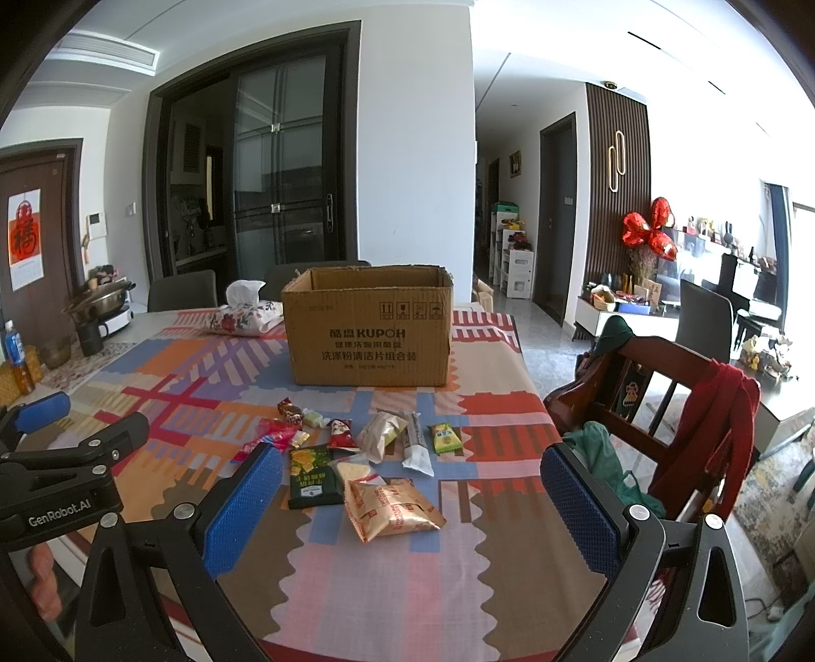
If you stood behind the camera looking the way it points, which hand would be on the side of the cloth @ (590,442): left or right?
right
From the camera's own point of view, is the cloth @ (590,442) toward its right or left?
right
